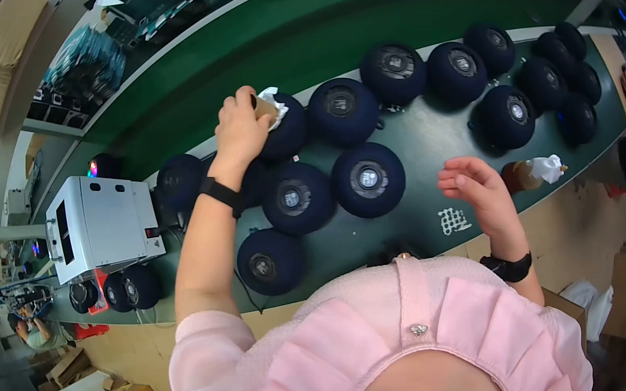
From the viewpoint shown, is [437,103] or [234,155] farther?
[437,103]

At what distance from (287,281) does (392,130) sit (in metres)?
0.365

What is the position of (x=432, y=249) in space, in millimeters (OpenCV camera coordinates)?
(247, 111, 460)

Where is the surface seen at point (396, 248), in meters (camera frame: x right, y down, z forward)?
(0.143, 0.091, 0.400)

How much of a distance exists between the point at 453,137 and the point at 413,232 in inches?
8.65

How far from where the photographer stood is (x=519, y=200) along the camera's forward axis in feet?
1.260

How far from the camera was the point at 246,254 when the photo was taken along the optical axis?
0.449 m

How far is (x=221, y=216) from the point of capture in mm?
298

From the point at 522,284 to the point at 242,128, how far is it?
1.489ft

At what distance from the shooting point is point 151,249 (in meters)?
0.528

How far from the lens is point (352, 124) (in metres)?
0.415

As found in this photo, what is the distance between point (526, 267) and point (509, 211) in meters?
0.098

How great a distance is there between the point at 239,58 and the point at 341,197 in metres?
0.463

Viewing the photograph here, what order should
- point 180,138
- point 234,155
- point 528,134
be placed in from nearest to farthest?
1. point 234,155
2. point 528,134
3. point 180,138

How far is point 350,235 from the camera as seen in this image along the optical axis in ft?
1.634

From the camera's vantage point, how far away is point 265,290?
0.446 metres

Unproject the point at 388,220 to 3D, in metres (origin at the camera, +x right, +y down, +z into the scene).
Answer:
(0.152, 0.051, 0.483)

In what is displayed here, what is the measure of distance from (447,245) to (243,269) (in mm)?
416

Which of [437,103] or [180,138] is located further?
[180,138]

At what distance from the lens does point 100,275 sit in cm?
58.2

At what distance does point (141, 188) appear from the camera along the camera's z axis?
0.563 m

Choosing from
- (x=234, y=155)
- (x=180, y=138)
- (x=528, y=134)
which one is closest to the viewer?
(x=234, y=155)
